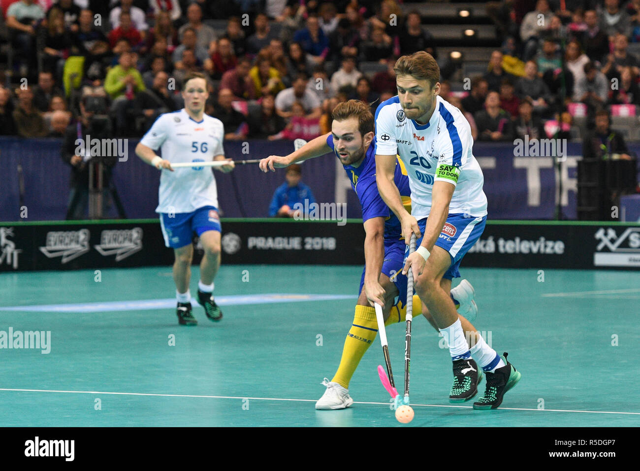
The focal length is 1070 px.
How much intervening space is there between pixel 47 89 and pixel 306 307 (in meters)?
7.50

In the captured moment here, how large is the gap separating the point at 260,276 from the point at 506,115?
4.82m

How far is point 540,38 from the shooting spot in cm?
1895

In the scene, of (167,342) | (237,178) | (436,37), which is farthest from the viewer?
(436,37)

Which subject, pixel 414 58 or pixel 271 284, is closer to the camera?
pixel 414 58

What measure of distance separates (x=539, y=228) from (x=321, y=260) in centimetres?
327

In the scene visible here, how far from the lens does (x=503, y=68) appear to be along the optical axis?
18.7m

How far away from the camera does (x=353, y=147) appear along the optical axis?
624cm

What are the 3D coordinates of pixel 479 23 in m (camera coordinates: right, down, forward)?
(3.27, -4.35, 21.91)

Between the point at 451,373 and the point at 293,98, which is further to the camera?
the point at 293,98

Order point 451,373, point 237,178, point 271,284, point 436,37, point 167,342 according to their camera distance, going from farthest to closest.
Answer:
point 436,37
point 237,178
point 271,284
point 167,342
point 451,373

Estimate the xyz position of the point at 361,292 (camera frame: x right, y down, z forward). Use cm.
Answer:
(24, 33, 628)

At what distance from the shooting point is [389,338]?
355 inches

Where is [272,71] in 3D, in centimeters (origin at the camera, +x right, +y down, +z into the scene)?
(-81, -277, 1806)

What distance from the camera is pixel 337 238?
16.1m

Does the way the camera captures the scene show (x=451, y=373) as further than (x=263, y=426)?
Yes

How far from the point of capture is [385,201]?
5.93m

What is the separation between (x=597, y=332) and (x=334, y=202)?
7.47 meters

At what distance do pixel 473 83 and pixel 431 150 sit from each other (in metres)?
11.4

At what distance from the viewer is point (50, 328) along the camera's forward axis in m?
9.66

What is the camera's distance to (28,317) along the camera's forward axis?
33.9 ft

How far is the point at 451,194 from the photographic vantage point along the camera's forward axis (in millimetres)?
5852

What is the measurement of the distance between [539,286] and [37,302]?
5.98 meters
